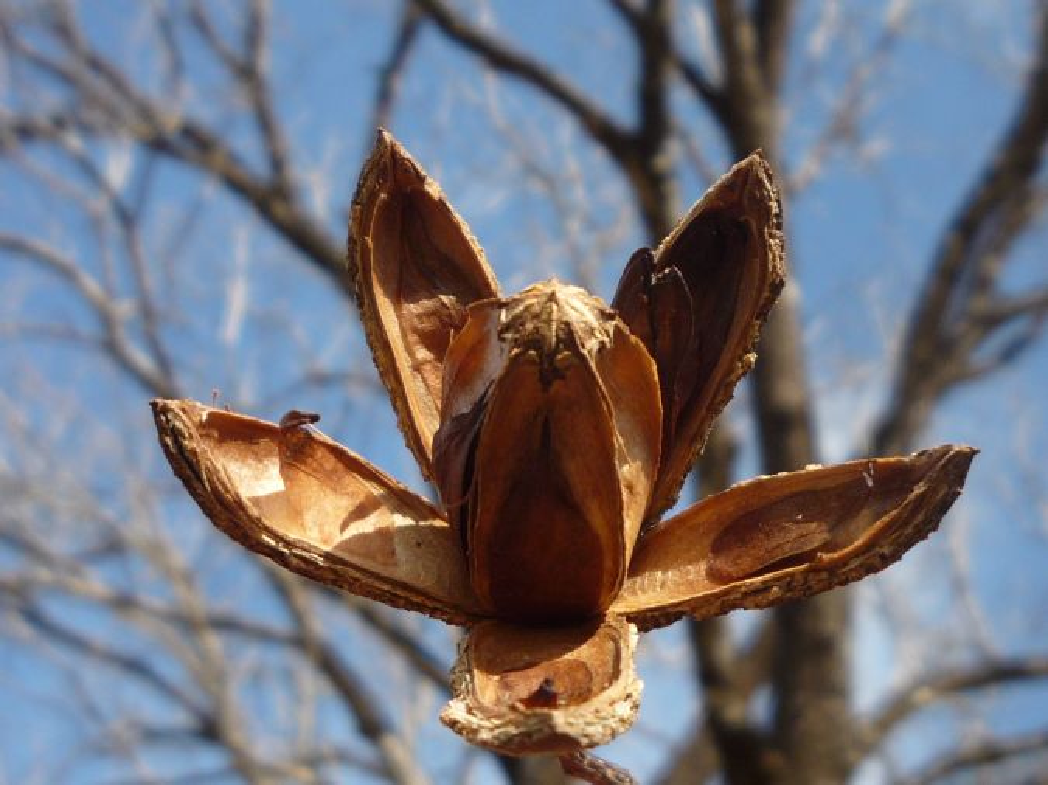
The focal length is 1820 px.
Operator: What would a ruler say the dry brown husk at x=556, y=461 is, lengthwise (mm)?
Robot: 41
Operator: Please report the distance between the lens and the dry brown husk at x=556, y=461. (Unit: mm)
Robot: 90
